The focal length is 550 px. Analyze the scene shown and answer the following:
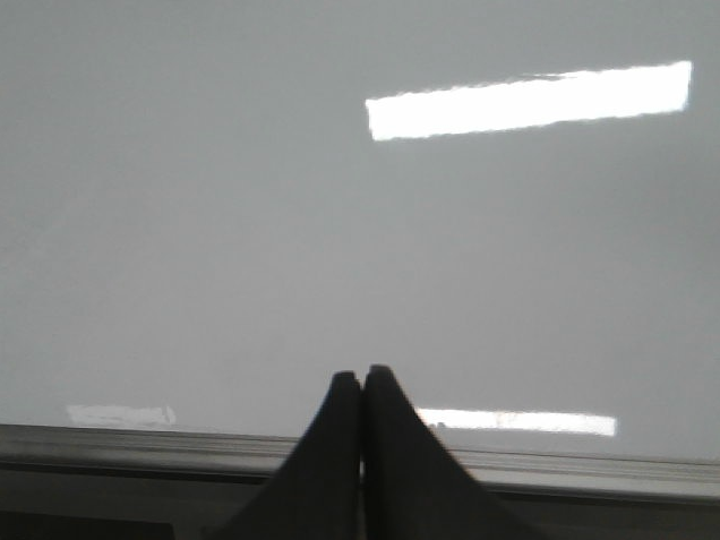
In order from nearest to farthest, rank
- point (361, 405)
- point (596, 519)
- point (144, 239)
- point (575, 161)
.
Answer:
point (361, 405) → point (596, 519) → point (575, 161) → point (144, 239)

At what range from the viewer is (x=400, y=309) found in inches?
12.66

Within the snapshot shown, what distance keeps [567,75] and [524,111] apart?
35 mm

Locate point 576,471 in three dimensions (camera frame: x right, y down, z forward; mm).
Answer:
(109, 102, 283)

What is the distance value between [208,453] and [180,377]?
0.048 m

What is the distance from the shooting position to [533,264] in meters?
0.315

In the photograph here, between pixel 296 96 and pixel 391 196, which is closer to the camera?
pixel 391 196

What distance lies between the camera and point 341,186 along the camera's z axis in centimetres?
35.0

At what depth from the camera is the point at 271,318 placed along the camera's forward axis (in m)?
0.334

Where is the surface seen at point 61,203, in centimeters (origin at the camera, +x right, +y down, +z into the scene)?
(-20.5, -4.6, 38.5)

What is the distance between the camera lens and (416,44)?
36.5cm

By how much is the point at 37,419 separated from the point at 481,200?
299 millimetres

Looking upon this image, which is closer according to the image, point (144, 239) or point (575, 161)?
point (575, 161)

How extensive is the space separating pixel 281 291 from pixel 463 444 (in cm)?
13.6

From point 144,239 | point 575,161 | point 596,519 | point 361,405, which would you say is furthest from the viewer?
point 144,239

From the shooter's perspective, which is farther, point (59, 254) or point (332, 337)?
point (59, 254)

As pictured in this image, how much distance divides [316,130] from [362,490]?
0.296m

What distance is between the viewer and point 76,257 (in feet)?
1.217

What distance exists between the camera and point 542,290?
12.22 inches

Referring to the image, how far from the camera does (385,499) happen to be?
0.071 metres

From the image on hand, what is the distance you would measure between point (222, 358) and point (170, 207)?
109 mm

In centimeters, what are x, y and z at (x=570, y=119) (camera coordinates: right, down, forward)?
(12.7, -9.1, 33.3)

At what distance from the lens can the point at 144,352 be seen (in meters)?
0.343
